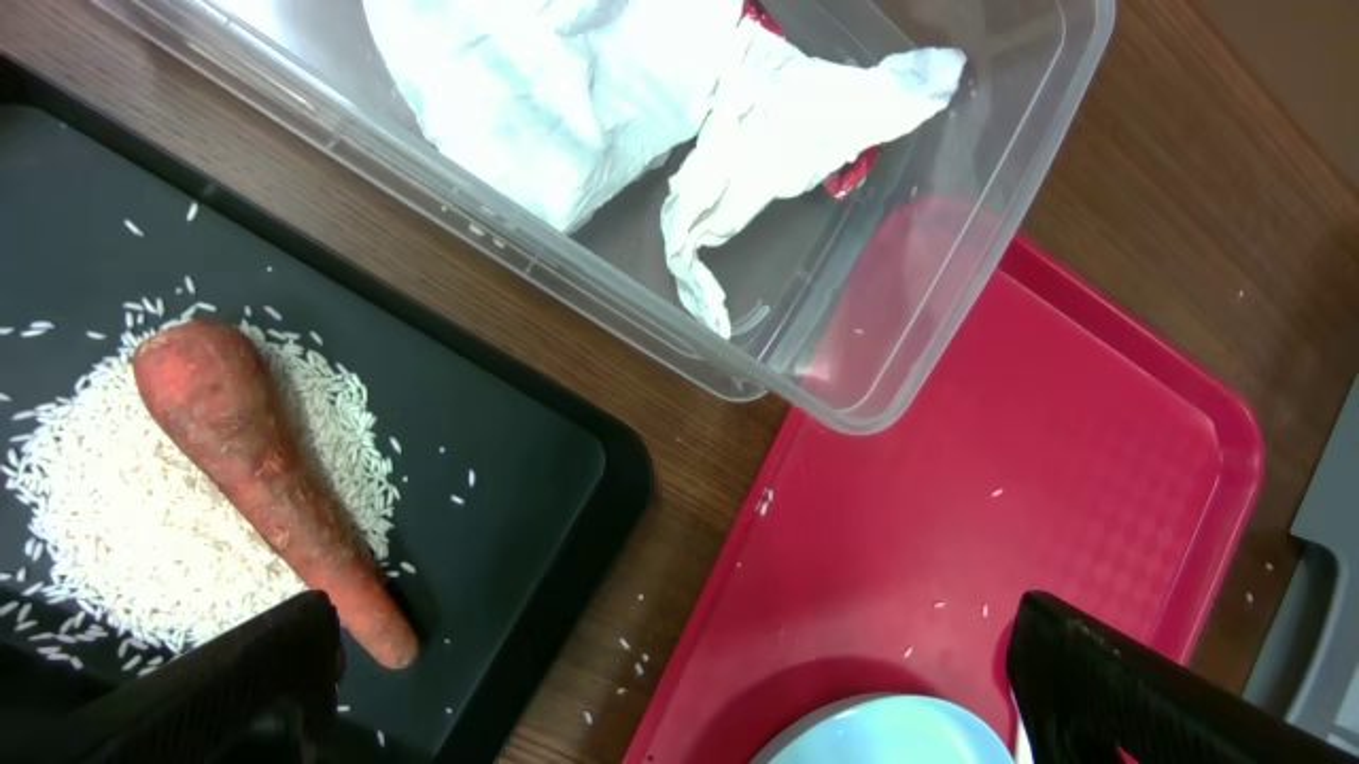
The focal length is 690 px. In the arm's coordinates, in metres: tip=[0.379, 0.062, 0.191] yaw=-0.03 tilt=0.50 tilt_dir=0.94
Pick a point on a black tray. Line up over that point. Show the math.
Black tray: at (512, 552)
Where the gripper would land: (534, 441)
Gap right in the picture: about -0.009 m
Gap up in the picture: about -0.046 m
Picture right, in the arm's axes = (cos(yaw), sin(yaw)) = (cos(-0.03), sin(-0.03)) = (1.000, -0.030)
Picture up, in the arm's axes = (-sin(yaw), cos(yaw)) = (0.030, 1.000)
Move = gap right * picture right + gap up * picture up = -0.009 * (1.000, -0.030) + (-0.046) * (0.030, 1.000) = (-0.010, -0.046) m
New position = tip + move = (0.379, 0.062) + (-0.010, -0.046) = (0.369, 0.016) m
Length of the move = sqrt((-0.010)^2 + (-0.046)^2) = 0.047 m
Lined up before moving (within 0.02 m)? 0.047 >= 0.02, so no
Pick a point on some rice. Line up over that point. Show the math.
Rice: at (166, 565)
Where the gripper would land: (534, 441)
Gap right in the picture: about -0.132 m
Gap up in the picture: about -0.041 m
Picture right, in the arm's axes = (cos(yaw), sin(yaw)) = (cos(-0.03), sin(-0.03)) = (1.000, -0.030)
Picture up, in the arm's axes = (-sin(yaw), cos(yaw)) = (0.030, 1.000)
Move = gap right * picture right + gap up * picture up = -0.132 * (1.000, -0.030) + (-0.041) * (0.030, 1.000) = (-0.133, -0.037) m
New position = tip + move = (0.379, 0.062) + (-0.133, -0.037) = (0.246, 0.025) m
Length of the move = sqrt((-0.133)^2 + (-0.037)^2) = 0.138 m
Lined up before moving (within 0.02 m)? 0.138 >= 0.02, so no
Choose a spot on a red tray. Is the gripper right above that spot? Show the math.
Red tray: at (1058, 478)
Where the gripper would land: (534, 441)
Gap right in the picture: about 0.279 m
Gap up in the picture: about -0.028 m
Picture right, in the arm's axes = (cos(yaw), sin(yaw)) = (cos(-0.03), sin(-0.03)) = (1.000, -0.030)
Picture up, in the arm's axes = (-sin(yaw), cos(yaw)) = (0.030, 1.000)
Move = gap right * picture right + gap up * picture up = 0.279 * (1.000, -0.030) + (-0.028) * (0.030, 1.000) = (0.278, -0.036) m
New position = tip + move = (0.379, 0.062) + (0.278, -0.036) = (0.657, 0.026) m
Length of the move = sqrt(0.278^2 + (-0.036)^2) = 0.280 m
Lined up (within 0.02 m)? 0.280 >= 0.02, so no
